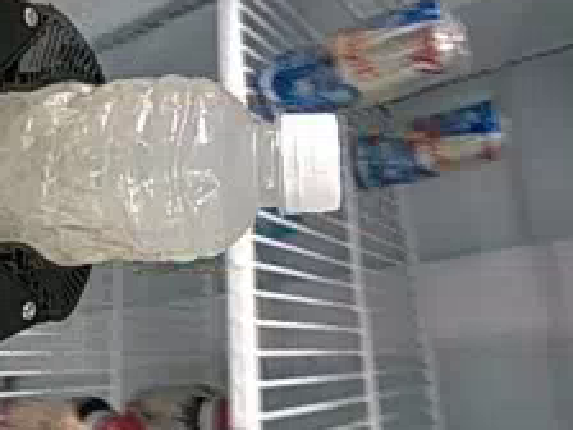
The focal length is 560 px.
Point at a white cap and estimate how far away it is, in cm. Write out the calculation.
Pixel: (308, 139)
Edge pixels: (309, 116), (309, 211)
Apparent span = 211 − 116 = 95 px
Actual span ≈ 2.8 cm
Depth = focal length × actual span ÷ apparent span = 560 × 2.8 ÷ 95 = 16.5 cm
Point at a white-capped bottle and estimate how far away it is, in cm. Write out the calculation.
Pixel: (129, 170)
Edge pixels: (72, 84), (80, 263)
Apparent span = √((80 − 72)² + (263 − 84)²) = 179 px
Actual span ≈ 4.9 cm
Depth = focal length × actual span ÷ apparent span = 560 × 4.9 ÷ 179 = 15.3 cm
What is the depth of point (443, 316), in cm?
57.9
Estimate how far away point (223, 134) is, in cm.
15.3
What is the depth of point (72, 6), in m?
0.46
